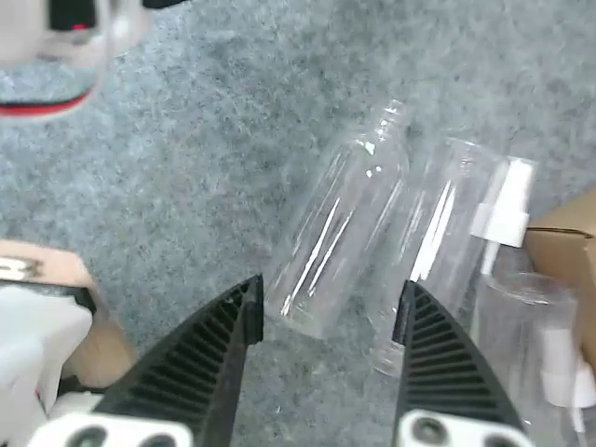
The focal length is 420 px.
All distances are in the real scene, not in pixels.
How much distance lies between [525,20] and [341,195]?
5.67 inches

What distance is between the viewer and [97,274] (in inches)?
8.53

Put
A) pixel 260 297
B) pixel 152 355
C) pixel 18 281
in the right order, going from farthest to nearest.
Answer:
1. pixel 18 281
2. pixel 260 297
3. pixel 152 355

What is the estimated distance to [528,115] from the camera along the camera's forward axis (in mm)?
233

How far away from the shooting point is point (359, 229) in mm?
225

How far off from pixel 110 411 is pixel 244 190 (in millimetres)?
152

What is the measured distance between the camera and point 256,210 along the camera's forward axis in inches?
8.76

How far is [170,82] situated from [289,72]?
0.06 meters

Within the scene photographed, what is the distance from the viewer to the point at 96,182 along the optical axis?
21.7 centimetres

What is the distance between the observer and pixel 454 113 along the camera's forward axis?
23.1 cm

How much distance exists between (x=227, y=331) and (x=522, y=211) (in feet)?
0.58

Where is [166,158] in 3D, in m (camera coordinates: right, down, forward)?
(-0.073, -0.034, 0.219)

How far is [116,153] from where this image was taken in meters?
0.22

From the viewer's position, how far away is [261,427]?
22.2 cm

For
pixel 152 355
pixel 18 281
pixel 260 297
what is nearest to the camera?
pixel 152 355

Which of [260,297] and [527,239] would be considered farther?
[527,239]

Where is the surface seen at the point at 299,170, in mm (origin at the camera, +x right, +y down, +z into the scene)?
(-4, -29, 224)

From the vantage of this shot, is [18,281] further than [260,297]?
Yes

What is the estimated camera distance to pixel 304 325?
22.4cm

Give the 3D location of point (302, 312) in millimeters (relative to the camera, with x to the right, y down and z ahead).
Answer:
(-2, 47, 224)

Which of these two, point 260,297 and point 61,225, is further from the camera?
point 61,225

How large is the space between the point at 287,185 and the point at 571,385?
0.18 m

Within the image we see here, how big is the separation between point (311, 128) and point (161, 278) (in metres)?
0.11
